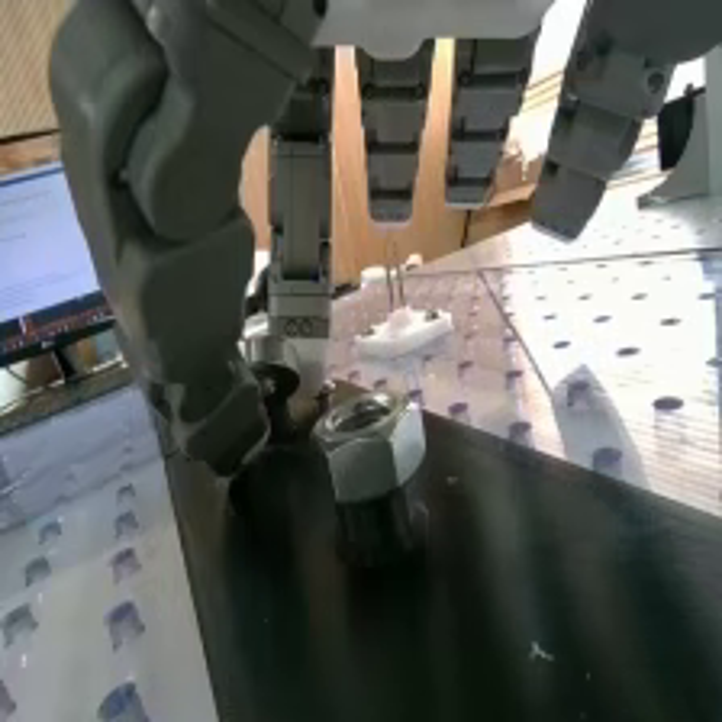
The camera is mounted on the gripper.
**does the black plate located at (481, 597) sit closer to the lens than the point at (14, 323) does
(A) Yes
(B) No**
A

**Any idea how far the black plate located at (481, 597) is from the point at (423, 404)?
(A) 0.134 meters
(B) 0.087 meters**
B

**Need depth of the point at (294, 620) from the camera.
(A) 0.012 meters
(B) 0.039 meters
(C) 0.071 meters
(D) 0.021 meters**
C

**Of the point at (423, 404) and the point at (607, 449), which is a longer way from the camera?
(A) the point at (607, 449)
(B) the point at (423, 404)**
B

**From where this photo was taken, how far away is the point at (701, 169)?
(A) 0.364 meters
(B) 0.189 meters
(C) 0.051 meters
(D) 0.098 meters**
A

